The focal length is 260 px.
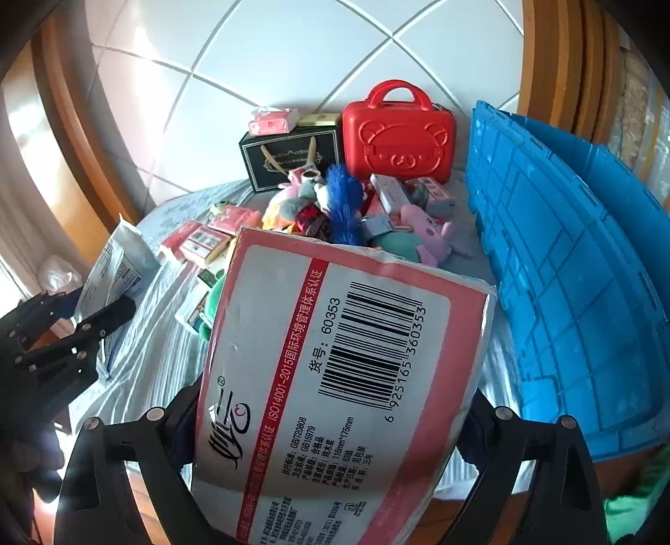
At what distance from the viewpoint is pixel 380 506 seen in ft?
0.208

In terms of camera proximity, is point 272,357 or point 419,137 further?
point 419,137

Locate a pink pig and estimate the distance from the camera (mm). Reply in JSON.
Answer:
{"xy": [431, 235], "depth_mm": 451}

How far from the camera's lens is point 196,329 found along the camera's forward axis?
44.7 centimetres

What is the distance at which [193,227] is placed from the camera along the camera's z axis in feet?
1.961

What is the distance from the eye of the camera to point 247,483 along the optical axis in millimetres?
66

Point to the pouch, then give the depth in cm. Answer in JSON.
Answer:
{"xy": [117, 269], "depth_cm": 14.0}

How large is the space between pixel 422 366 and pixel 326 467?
4.4cm

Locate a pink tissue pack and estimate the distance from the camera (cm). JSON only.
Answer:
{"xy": [335, 377], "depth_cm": 7.1}

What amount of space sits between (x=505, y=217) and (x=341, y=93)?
605 mm

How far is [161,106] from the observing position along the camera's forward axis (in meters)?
0.560

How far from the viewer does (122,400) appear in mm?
366

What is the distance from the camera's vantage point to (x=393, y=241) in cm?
42.3

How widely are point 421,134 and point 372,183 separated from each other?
19.2 cm

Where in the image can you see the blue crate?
[565,273]

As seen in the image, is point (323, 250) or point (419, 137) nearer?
point (323, 250)

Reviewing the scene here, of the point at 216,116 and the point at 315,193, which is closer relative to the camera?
the point at 315,193

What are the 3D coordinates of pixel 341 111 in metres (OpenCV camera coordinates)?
(0.037, -0.537, 0.663)

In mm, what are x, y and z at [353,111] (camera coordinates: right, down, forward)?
(60, -430, 529)

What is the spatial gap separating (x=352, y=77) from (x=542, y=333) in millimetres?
776

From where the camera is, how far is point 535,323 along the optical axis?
0.794 ft
